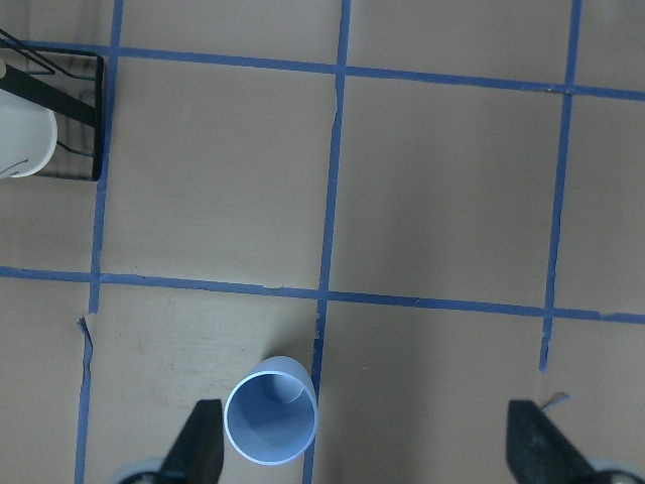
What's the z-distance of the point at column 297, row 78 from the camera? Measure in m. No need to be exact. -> 0.49
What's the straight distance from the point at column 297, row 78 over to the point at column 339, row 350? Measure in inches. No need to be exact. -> 11
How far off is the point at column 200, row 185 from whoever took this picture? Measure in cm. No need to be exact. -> 49
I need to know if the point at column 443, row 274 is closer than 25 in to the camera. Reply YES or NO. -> YES
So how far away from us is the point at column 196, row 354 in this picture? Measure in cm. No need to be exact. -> 49
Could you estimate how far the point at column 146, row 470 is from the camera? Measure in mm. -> 496
